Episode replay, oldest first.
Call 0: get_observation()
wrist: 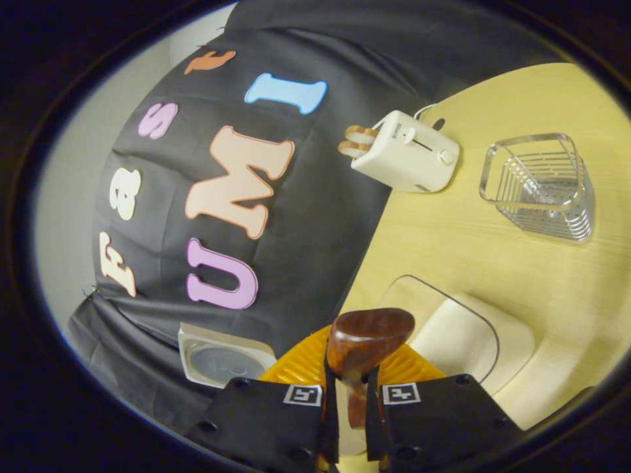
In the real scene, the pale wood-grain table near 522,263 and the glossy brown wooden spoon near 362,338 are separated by 24.1 cm, point to point.
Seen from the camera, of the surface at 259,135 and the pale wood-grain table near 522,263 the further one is the surface at 259,135.
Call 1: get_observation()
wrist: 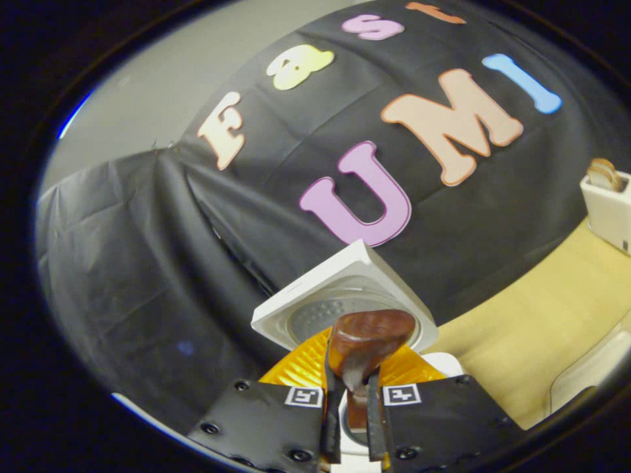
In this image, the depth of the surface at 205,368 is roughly 57.1 cm.
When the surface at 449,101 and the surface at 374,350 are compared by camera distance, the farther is the surface at 449,101.
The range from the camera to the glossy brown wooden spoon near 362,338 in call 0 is 6.4 cm.
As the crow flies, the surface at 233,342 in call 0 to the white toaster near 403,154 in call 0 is 49.9 cm.
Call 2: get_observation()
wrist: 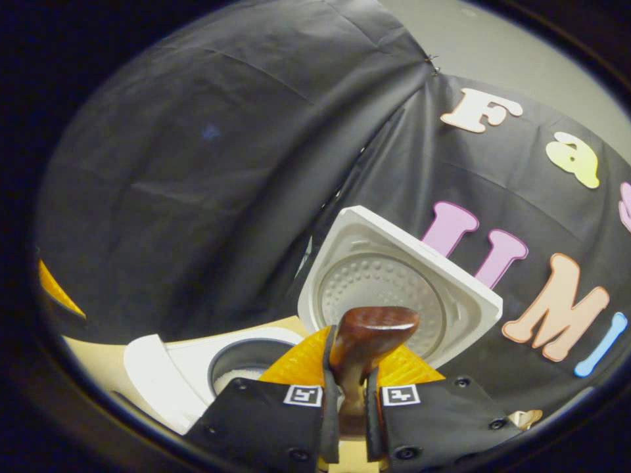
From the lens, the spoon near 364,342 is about 6.4 cm away.
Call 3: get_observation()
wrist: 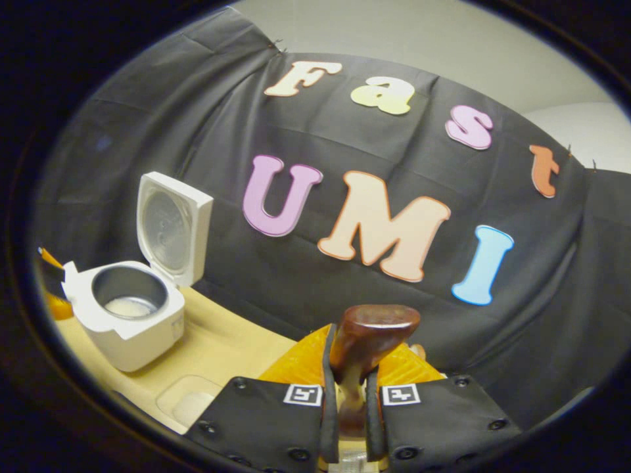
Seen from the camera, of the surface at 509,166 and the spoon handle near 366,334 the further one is the surface at 509,166.
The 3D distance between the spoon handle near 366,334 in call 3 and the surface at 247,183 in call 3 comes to 73.5 cm.
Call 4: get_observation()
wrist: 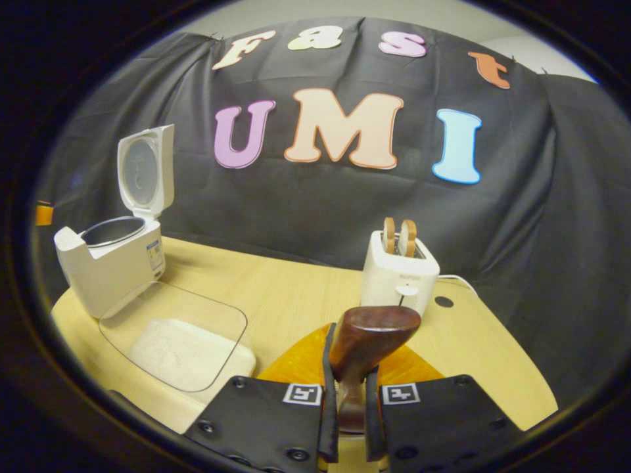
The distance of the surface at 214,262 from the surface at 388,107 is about 77.6 cm.
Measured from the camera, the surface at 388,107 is 52.6 cm away.
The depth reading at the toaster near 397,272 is 29.8 cm.
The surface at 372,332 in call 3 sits 6.1 cm from the camera.
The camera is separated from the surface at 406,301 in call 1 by 19.5 cm.
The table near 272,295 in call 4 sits 45.2 cm from the camera.
